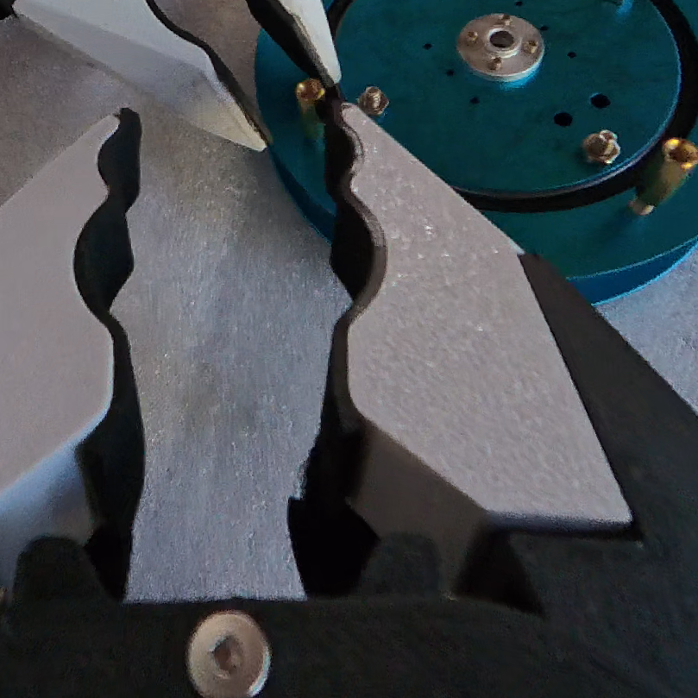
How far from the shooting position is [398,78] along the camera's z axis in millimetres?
163

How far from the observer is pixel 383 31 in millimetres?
167

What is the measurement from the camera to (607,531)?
73 millimetres

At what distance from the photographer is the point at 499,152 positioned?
0.515ft

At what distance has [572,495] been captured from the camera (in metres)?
0.074

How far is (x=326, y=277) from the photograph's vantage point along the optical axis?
173 millimetres

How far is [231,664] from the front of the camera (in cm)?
6.0
